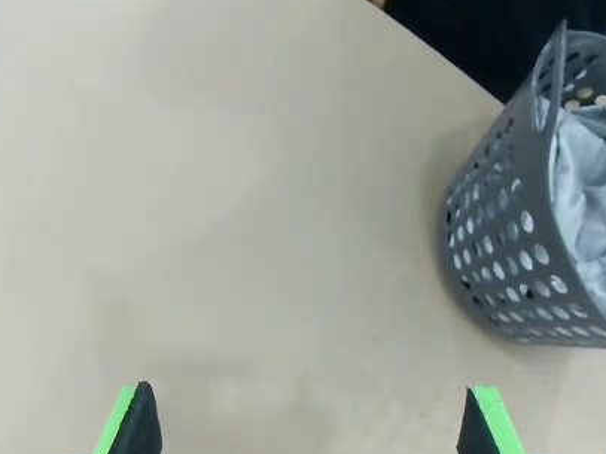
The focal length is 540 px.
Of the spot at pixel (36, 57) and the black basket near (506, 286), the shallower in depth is the black basket near (506, 286).
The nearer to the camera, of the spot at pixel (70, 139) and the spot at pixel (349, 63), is the spot at pixel (70, 139).
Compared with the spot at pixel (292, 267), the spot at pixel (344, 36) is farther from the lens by 8cm.
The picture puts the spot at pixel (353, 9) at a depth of 56cm.
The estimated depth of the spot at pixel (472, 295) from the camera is 44cm.
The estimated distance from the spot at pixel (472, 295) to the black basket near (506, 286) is 6cm.
